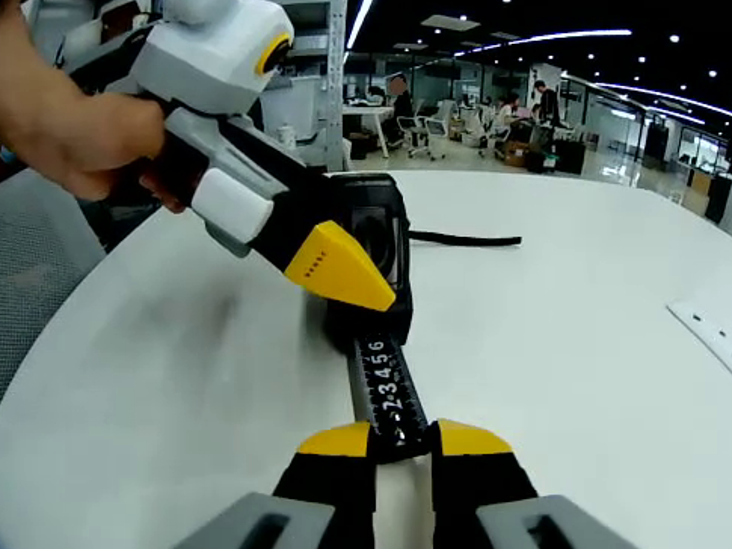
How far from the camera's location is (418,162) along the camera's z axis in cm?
404.7

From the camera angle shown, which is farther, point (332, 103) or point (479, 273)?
point (332, 103)

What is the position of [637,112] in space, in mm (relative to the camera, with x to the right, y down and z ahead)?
(5213, -3266, 3950)

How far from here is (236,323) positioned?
20.0 cm

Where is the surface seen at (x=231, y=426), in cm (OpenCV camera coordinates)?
(-6.8, 7.3, 13.4)

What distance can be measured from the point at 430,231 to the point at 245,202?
0.747 feet

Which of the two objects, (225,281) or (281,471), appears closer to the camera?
(281,471)

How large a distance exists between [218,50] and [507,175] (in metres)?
0.559

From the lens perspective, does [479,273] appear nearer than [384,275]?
No

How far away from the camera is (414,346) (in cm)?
18.0

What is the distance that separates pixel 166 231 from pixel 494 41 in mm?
6640

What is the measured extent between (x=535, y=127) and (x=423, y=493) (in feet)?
16.670

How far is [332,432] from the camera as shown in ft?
0.316

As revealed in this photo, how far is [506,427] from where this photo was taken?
12.7 cm

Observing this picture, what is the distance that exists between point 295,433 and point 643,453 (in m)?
0.173

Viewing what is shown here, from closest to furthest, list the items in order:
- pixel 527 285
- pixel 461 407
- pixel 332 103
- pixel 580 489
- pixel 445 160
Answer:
pixel 580 489 < pixel 461 407 < pixel 527 285 < pixel 332 103 < pixel 445 160

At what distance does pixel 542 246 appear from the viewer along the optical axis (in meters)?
0.287

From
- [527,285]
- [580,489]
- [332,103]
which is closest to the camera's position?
[580,489]

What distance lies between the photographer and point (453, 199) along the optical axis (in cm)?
40.4

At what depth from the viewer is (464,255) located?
27.2 cm

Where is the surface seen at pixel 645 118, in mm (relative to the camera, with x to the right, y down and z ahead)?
(5357, -3142, 3888)

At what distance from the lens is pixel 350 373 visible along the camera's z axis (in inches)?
6.40

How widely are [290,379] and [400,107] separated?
16.676 feet
